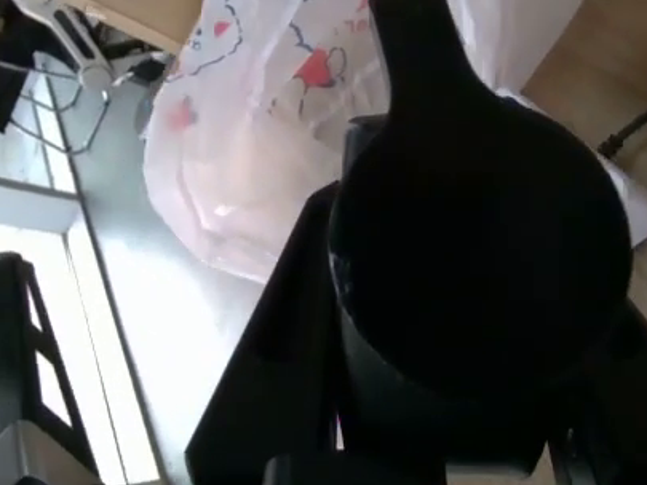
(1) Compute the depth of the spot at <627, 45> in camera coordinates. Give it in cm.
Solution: 28.1
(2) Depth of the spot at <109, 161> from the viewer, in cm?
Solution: 280.6
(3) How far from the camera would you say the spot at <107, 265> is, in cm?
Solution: 258.4
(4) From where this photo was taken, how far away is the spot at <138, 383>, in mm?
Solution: 2175
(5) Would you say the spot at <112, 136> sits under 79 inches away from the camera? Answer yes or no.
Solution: no
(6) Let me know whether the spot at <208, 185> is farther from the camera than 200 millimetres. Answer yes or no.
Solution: yes
